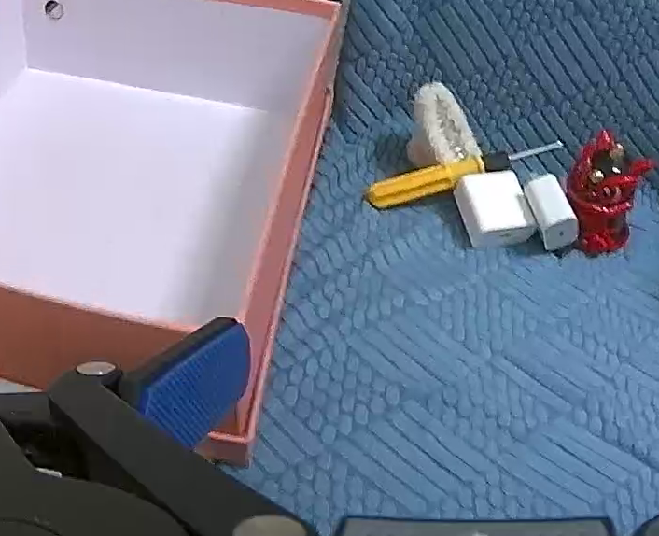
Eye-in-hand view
Please identify which of the empty pink box at (40,148) and the blue seat at (480,353) is nearest the camera.
1) the blue seat 2) the empty pink box
1)
closer one? the white brush at (443,129) / the point at (37,284)
1) the point at (37,284) 2) the white brush at (443,129)
1)
Tell me how far it is between the white brush at (443,129) and the empty pink box at (40,148).
1) 336 mm 2) 606 mm
1)
Quick check: how far is the red figurine at (603,193) from the blue seat at (480,353)?
1) 164 mm 2) 266 mm
1)
does the camera sit more than 760 mm from the red figurine at (603,193)
1) Yes 2) No
2)
How far apart, point to point, are the yellow-handled screwdriver at (427,180) and the point at (423,32)?
1) 72 mm 2) 122 mm 3) 205 mm
2)
